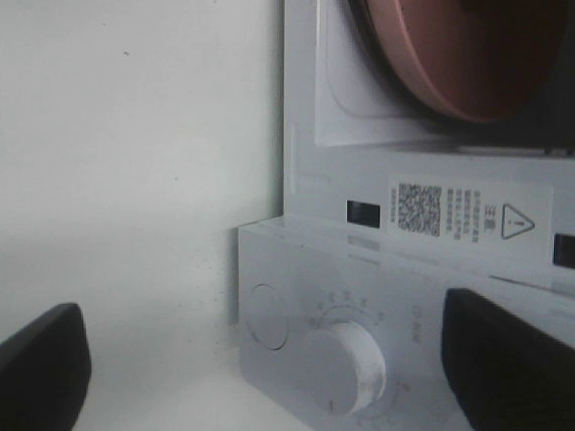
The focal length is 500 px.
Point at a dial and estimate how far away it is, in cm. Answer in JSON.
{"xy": [343, 363], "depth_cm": 20.7}
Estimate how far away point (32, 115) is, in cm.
22.1
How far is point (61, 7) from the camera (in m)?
0.222
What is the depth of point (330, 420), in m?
0.220
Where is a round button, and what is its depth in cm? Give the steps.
Location: (265, 314)
Edge pixels: (257, 287), (276, 349)
Size in the image = sqrt((276 - 257)^2 + (349 - 287)^2) = 65 px
True size ≈ 3.2 cm
Depth = focal length * true size / size in the image = 500 * 3.2 / 65 = 24.6 cm
